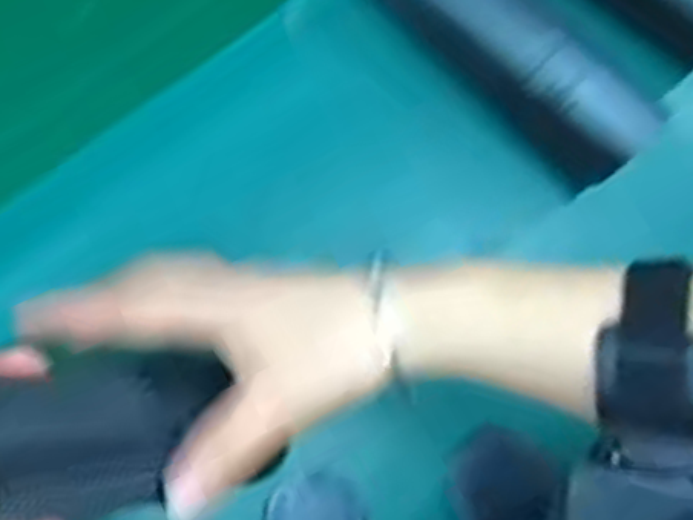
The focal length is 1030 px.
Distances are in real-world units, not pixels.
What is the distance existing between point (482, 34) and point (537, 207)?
104 mm

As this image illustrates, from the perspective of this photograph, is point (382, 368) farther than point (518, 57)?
No

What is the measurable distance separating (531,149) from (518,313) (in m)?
0.21

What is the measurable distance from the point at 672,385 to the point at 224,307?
16.2 cm

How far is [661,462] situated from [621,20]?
0.29 metres

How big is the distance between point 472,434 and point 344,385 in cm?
15.9

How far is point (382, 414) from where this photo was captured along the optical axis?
21.30 inches

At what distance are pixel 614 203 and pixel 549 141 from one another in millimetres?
90

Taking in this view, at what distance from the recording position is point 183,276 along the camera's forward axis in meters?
0.43

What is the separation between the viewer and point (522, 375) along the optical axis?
1.282 ft

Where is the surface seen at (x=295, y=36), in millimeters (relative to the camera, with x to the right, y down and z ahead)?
(-31, -131, 594)

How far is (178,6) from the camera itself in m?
1.00

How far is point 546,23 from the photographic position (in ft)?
1.85

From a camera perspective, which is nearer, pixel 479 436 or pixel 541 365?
pixel 541 365

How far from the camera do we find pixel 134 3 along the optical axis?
1.00 meters

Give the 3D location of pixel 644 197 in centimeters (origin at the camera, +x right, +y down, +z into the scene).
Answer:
(17.5, -4.0, 65.4)

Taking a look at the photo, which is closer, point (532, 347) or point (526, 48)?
point (532, 347)

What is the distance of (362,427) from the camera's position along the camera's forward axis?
54.1 centimetres

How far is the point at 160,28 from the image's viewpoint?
3.290ft

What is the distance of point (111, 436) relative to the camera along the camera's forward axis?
389 millimetres

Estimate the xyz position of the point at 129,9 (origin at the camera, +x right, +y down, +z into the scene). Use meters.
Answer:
(-0.218, -0.251, 0.999)
